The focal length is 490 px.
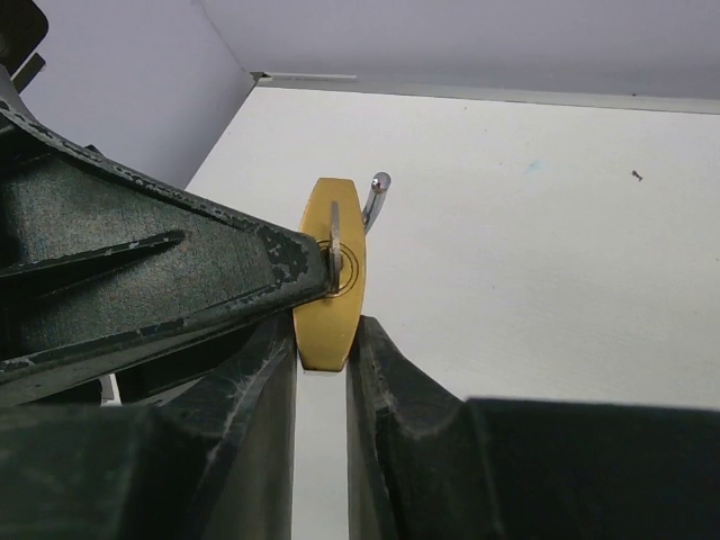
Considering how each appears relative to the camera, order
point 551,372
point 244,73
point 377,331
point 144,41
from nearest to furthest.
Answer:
point 377,331 → point 551,372 → point 144,41 → point 244,73

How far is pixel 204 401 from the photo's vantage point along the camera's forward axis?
0.260 feet

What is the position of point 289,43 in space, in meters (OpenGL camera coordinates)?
(-0.095, 0.306, -0.646)

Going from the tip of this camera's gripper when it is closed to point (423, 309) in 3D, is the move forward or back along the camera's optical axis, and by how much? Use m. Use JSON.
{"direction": "forward", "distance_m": 0.283}

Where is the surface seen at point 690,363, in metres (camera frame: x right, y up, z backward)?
(0.221, -0.063, -0.336)

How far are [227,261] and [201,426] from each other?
48mm

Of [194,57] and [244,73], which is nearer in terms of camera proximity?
[194,57]

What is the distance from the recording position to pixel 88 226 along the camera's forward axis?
0.356ft

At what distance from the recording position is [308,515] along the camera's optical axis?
38.5 centimetres

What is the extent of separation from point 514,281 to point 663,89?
0.226 meters

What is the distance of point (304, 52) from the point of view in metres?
0.650

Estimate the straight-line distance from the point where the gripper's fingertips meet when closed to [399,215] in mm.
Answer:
355

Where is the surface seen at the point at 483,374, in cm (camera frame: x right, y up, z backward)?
(9.6, -8.1, -38.6)

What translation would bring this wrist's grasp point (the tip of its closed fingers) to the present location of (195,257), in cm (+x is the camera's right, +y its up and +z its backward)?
(-2.6, 2.0, 4.2)

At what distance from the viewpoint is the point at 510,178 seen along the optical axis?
46.2 centimetres

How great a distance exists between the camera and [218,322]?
0.339 ft

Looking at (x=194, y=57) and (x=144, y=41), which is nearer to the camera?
(x=144, y=41)

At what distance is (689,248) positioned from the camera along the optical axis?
1.218 ft

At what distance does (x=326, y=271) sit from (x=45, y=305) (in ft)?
0.206

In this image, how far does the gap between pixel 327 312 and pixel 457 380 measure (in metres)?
0.301

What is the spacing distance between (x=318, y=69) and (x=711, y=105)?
454mm

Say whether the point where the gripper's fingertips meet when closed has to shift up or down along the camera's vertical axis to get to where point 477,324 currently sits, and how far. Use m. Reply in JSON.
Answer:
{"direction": "down", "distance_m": 0.027}

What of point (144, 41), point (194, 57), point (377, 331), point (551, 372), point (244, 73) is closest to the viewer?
point (377, 331)

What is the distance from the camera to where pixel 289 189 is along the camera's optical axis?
57.8 cm

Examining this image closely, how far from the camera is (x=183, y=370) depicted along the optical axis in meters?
0.144

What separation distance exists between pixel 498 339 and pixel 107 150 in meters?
0.536
